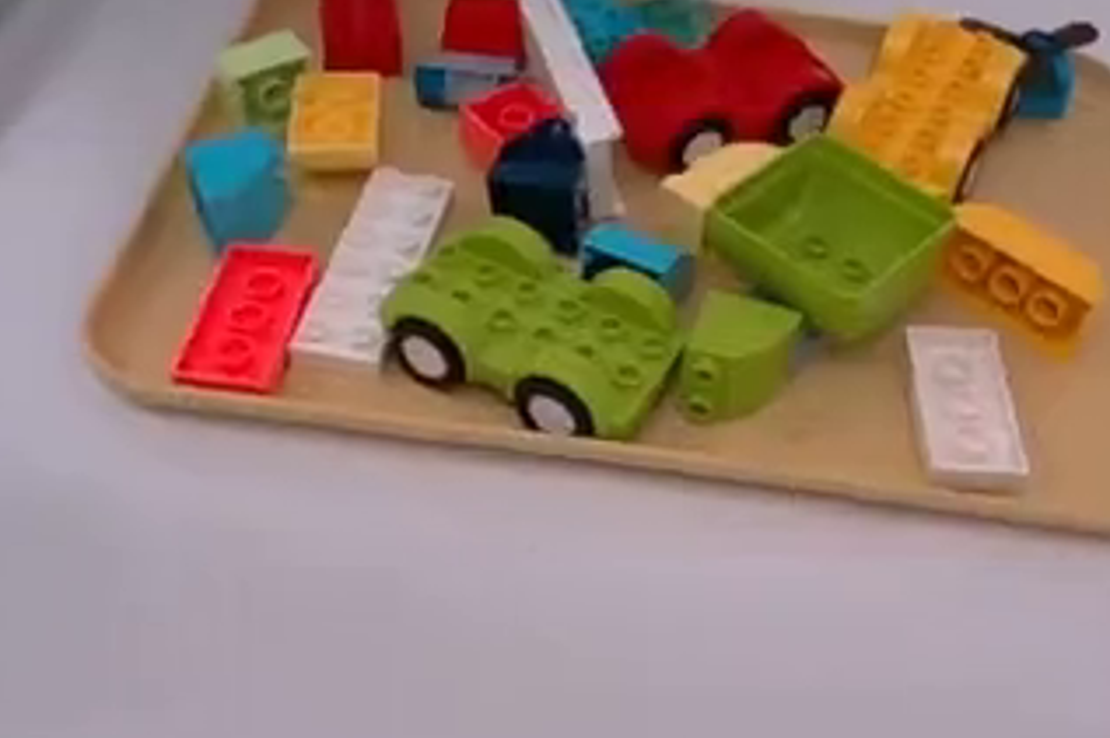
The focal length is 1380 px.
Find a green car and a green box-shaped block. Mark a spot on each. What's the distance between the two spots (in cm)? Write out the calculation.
Green car: pixel (498, 316), depth ≈ 45.6 cm
Green box-shaped block: pixel (824, 229), depth ≈ 49.3 cm
Offset across the image ≈ 11.8 cm
Depth offset = 49.3 - 45.6 = 3.7 cm
Distance = √(offset across the image² + depth offset²) = √(11.8² + 3.7²) = 12.4 cm
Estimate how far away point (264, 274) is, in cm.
47.5
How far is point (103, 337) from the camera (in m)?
0.46
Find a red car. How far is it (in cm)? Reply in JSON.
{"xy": [754, 85], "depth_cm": 54.3}
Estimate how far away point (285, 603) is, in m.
0.41
